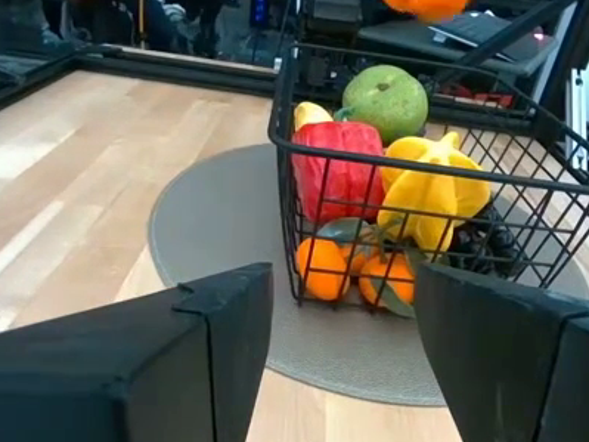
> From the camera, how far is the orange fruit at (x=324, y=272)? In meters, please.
0.318 meters
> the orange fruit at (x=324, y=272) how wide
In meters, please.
0.033 meters
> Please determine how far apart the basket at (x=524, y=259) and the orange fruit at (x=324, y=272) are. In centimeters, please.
17.7 centimeters
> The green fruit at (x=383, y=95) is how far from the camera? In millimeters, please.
445 millimeters
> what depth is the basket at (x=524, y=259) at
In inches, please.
15.1 inches
